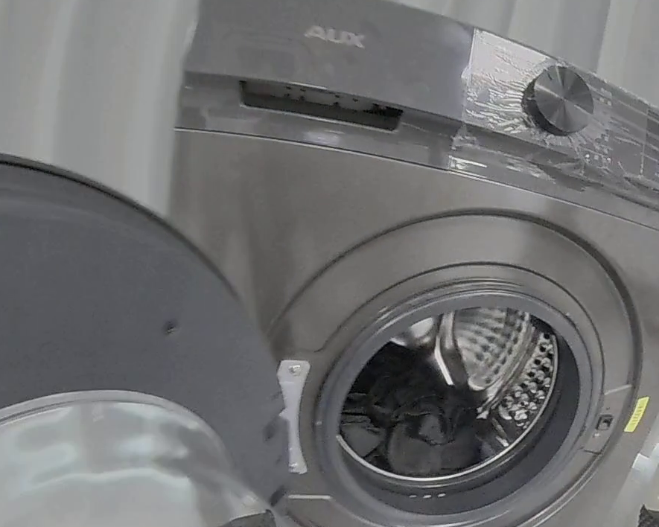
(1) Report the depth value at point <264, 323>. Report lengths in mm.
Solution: ~331 mm
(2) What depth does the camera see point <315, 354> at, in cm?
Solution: ~34.4 cm
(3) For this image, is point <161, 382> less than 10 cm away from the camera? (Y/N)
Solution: N
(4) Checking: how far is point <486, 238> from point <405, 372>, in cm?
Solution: ~38.0 cm
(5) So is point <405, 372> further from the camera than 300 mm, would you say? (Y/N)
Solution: Y
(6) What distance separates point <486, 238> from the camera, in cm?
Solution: ~31.6 cm
